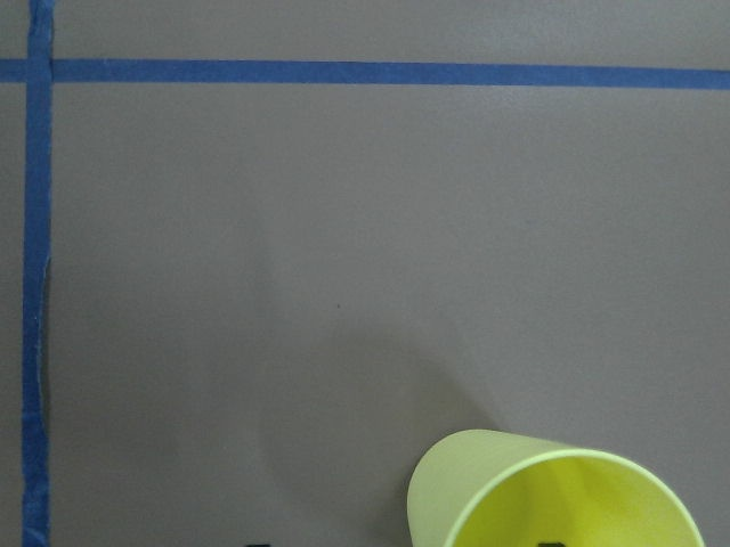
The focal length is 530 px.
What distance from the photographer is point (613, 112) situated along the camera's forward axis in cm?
24.2

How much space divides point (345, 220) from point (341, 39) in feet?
0.260

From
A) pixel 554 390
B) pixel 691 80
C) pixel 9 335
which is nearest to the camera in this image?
pixel 9 335

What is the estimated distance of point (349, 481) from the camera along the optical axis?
0.212m

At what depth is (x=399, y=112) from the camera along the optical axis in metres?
0.229

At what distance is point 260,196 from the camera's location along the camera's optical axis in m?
0.218

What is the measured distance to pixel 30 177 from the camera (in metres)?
0.207

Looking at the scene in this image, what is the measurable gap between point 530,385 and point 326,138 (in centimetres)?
13.6

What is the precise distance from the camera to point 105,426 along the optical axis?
0.203m

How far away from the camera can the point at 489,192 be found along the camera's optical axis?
0.231 metres

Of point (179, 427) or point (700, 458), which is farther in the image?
point (700, 458)

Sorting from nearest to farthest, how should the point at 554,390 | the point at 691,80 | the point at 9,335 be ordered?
1. the point at 9,335
2. the point at 554,390
3. the point at 691,80

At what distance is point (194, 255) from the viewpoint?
0.698 ft

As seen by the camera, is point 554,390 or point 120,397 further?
point 554,390

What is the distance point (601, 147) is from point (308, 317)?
0.152m

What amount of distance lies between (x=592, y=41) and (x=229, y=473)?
24.6 centimetres

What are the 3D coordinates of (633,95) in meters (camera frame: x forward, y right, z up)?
(0.244, 0.123, 0.084)

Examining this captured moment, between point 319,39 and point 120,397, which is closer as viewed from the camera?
point 120,397

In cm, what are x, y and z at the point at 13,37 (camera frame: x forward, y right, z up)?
(21.1, -14.1, 9.6)

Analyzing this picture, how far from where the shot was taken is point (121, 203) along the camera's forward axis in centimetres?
21.1

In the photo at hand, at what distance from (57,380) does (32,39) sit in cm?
13.7

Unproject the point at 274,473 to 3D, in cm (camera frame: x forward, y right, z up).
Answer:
(20.9, -3.6, -7.8)

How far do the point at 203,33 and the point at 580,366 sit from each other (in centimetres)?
21.3
